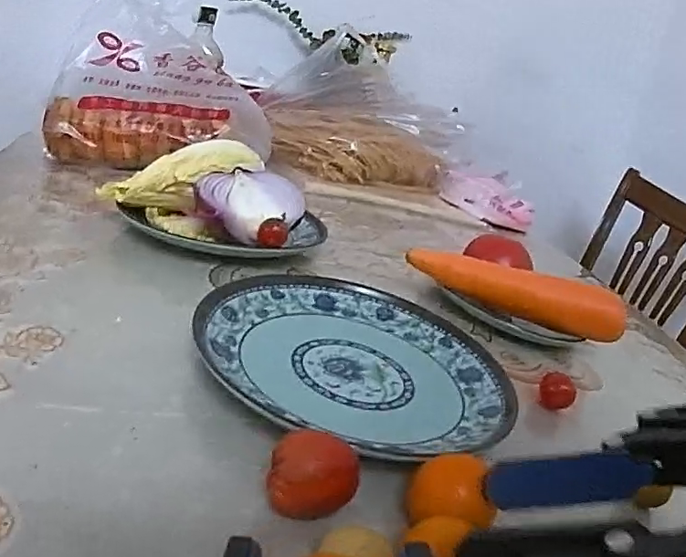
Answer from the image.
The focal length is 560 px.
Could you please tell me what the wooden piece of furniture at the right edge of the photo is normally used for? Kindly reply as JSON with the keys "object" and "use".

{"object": "chair", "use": "sitting on"}

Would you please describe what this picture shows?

The picture shows a table with plates, fruit, vegetables and plastic bags of food on it, with parts of a gripper visible at the lower right.

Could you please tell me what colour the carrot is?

The carrot is orange.

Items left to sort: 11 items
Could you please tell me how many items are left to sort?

11 items

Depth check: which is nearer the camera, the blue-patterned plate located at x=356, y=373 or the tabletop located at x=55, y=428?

The tabletop

